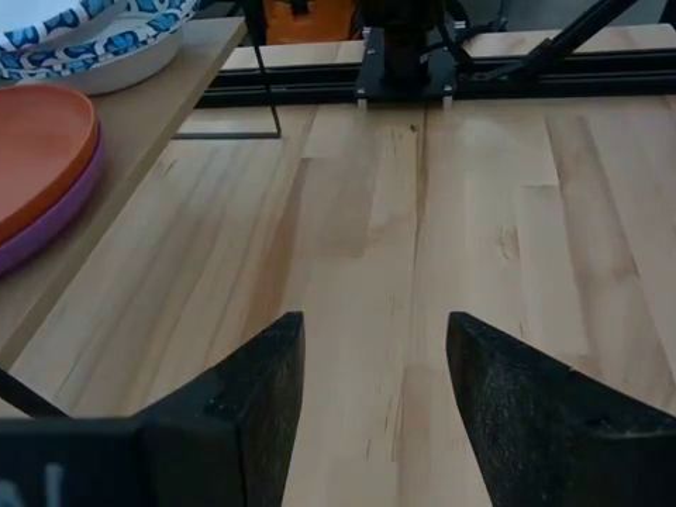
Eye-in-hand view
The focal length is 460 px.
* **the purple plate at (10,254) depth from viewpoint:** 24 centimeters
* **closer to camera (pixel (134,52) vs pixel (541,473)):** pixel (541,473)
* **lens-to-pixel (645,354) distance:** 33 centimeters
* **pixel (110,314) depth:** 42 centimeters
* **depth to pixel (569,221):** 43 centimeters
* **depth of pixel (375,221):** 46 centimeters
* **distance from camera to pixel (455,235):** 43 centimeters
